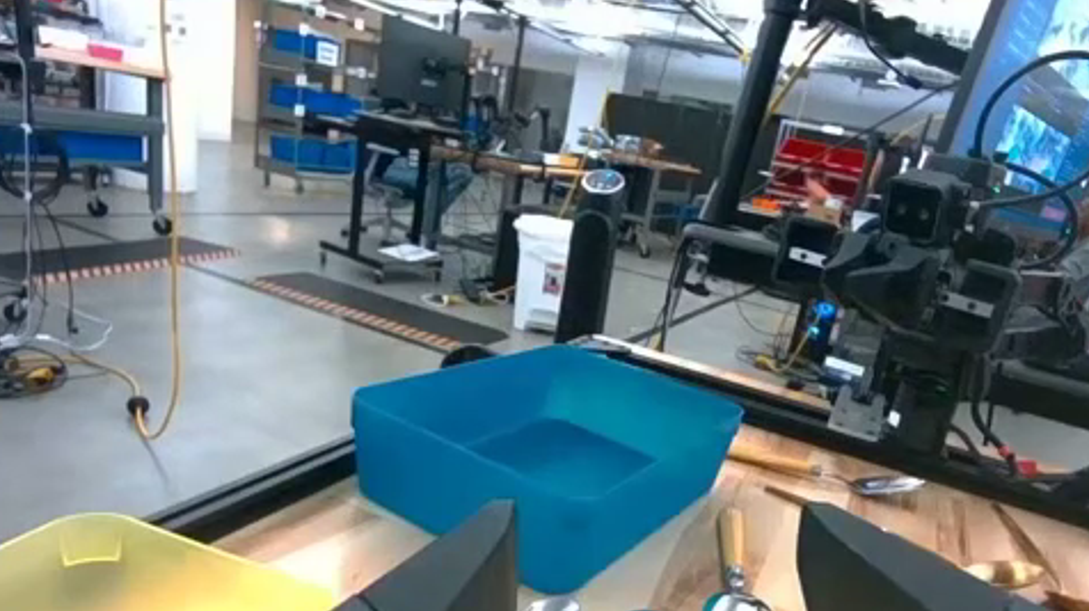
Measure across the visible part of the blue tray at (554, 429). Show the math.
Real span ≈ 22.9 cm
Edge pixels: (355, 393), (677, 511)
Span in pixels = √((677 − 355)² + (511 − 393)²) = 343 px
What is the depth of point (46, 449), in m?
2.108
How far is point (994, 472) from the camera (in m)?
0.698
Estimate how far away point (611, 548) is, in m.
0.448
